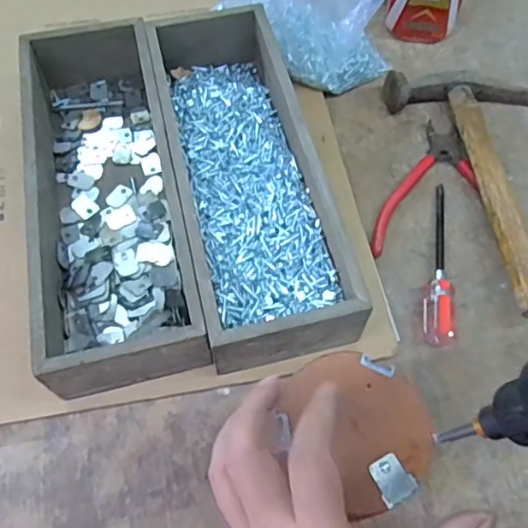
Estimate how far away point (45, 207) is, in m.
0.391
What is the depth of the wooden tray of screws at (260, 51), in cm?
43.6
